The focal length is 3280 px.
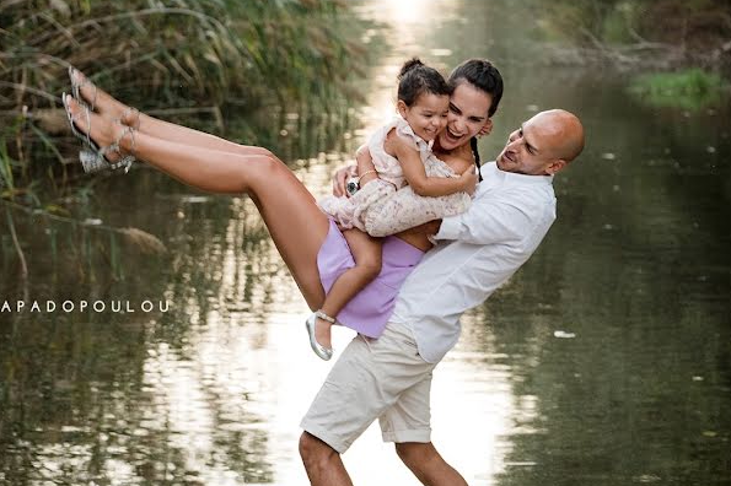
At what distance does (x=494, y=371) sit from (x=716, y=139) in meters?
16.9

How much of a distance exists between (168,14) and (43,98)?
1814mm

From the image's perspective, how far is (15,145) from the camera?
78.8 feet

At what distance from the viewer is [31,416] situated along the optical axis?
539 inches

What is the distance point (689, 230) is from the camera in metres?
22.2

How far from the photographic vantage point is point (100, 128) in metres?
10.1

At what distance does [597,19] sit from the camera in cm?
5009

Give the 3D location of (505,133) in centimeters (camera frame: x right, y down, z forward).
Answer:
(135, -106, 3168)

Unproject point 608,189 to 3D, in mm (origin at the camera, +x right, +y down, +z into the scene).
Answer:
(1903, -418, 25723)

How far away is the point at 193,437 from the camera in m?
13.1

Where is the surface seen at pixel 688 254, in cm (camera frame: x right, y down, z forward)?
(203, 7, 2062)

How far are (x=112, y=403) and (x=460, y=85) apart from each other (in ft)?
17.9

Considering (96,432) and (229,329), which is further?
(229,329)

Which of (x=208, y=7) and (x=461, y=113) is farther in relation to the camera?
(x=208, y=7)

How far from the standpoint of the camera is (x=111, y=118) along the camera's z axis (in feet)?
33.2

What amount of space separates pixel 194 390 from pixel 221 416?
2.59 feet

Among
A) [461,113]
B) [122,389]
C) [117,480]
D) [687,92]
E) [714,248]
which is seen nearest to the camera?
[461,113]

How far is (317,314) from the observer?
30.0 feet

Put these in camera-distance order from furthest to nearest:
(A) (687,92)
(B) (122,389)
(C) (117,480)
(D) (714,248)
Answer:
1. (A) (687,92)
2. (D) (714,248)
3. (B) (122,389)
4. (C) (117,480)

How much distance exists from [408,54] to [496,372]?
101 ft

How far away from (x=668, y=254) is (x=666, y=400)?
627cm

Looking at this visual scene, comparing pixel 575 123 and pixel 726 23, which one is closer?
pixel 575 123

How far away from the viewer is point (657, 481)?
12236mm
